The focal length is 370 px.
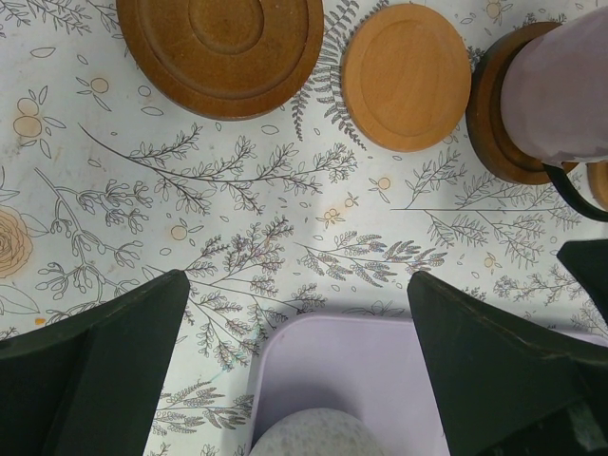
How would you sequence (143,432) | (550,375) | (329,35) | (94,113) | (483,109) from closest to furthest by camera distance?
(550,375)
(143,432)
(94,113)
(329,35)
(483,109)

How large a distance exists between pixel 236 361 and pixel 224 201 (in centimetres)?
10.4

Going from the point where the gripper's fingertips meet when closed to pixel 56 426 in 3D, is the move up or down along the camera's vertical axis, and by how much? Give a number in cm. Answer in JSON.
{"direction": "down", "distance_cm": 2.0}

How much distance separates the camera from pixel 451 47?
23.6 centimetres

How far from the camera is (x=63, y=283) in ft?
0.678

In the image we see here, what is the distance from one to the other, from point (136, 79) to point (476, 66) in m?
0.216

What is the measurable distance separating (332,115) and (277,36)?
2.16 inches

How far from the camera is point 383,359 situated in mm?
265

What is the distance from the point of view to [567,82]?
0.633 ft

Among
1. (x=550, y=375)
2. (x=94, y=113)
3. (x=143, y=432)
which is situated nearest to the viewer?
(x=550, y=375)

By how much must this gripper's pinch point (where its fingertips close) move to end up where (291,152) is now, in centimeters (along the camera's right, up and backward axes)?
(-0.5, 6.8, -7.8)

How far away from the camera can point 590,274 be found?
18.6cm

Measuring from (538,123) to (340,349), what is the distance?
187 millimetres

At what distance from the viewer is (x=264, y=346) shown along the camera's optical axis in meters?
0.233

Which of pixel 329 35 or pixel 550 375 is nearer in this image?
pixel 550 375

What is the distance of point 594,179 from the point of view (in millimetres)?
286

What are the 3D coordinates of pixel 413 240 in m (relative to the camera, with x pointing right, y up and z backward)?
(0.075, -0.005, -0.259)

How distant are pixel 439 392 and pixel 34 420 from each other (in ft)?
0.359

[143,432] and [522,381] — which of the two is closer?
[522,381]

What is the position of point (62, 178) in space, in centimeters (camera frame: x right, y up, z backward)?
(-13.3, 3.0, -19.9)

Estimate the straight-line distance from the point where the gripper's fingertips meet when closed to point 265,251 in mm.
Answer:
87

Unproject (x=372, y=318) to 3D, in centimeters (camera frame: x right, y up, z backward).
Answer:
(4.5, -5.8, -25.0)

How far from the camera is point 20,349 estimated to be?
0.237 ft

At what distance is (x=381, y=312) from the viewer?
0.262 meters

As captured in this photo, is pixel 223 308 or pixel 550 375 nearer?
pixel 550 375

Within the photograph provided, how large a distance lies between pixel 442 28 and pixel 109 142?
213 mm

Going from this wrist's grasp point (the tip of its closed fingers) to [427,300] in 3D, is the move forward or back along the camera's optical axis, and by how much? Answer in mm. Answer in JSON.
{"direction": "back", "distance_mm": 18}
